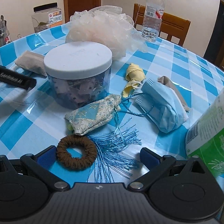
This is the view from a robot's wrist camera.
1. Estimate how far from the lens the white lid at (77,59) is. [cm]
14.8 cm.
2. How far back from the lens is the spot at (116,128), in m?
0.171 m.
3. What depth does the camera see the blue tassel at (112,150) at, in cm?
15.2 cm.
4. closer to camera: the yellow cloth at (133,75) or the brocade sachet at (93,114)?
The brocade sachet.
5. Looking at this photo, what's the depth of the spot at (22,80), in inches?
5.5 in.
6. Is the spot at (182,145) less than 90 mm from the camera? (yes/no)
No.
